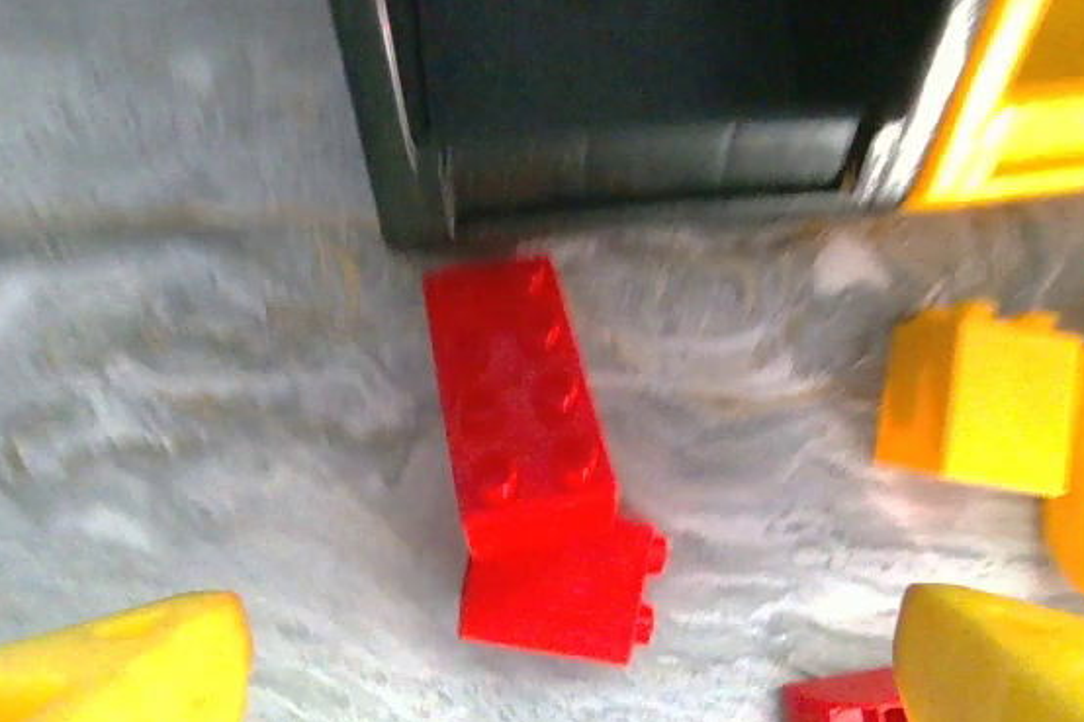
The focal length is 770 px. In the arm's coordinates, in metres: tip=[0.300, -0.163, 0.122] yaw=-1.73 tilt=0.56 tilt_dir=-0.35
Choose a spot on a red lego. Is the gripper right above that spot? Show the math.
Red lego: at (533, 470)
Where the gripper would land: (530, 545)
Gap right in the image ≈ 0.001 m
Gap up in the image ≈ 0.015 m
Image right, in the arm's axes = (cos(yaw), sin(yaw)) = (cos(-1.73), sin(-1.73)) = (-0.159, -0.987)
Image up, in the arm's axes = (-sin(yaw), cos(yaw)) = (0.987, -0.159)
Move = gap right × image right + gap up × image up = 0.001 × (-0.159, -0.987) + 0.015 × (0.987, -0.159) = (0.015, -0.003) m
Target = tip + move = (0.300, -0.163) + (0.015, -0.003) = (0.315, -0.166) m
Distance to move = √(0.015² + (-0.003)²) = 0.015 m
Lined up (within 0.02 m)? 0.015 < 0.02, so yes
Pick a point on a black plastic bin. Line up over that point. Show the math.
Black plastic bin: at (764, 53)
Where the gripper would land: (530, 545)
Gap right in the image ≈ 0.065 m
Gap up in the image ≈ 0.122 m
Image right, in the arm's axes = (cos(yaw), sin(yaw)) = (cos(-1.73), sin(-1.73)) = (-0.159, -0.987)
Image up, in the arm's axes = (-sin(yaw), cos(yaw)) = (0.987, -0.159)
Move = gap right × image right + gap up × image up = 0.065 × (-0.159, -0.987) + 0.122 × (0.987, -0.159) = (0.110, -0.084) m
Target = tip + move = (0.300, -0.163) + (0.110, -0.084) = (0.410, -0.247) m
Distance to move = √(0.110² + (-0.084)²) = 0.138 m
Already lined up (within 0.02 m)? 0.138 ≥ 0.02, so no
